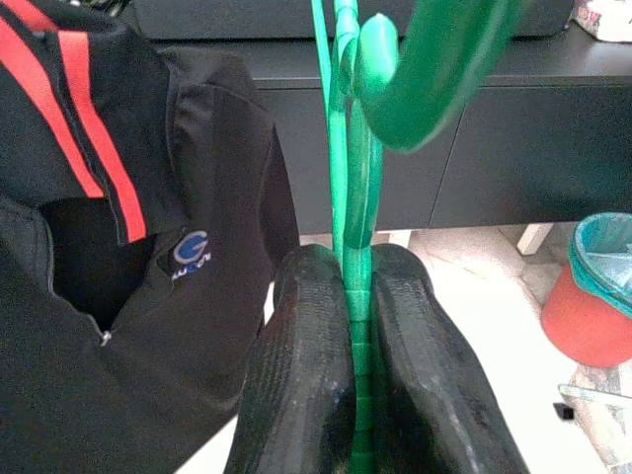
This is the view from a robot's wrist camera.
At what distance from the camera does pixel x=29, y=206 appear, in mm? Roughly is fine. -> About 198 mm from the camera.
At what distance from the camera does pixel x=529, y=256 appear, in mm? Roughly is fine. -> About 1114 mm from the camera.
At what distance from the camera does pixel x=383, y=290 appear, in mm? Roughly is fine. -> About 74 mm from the camera.
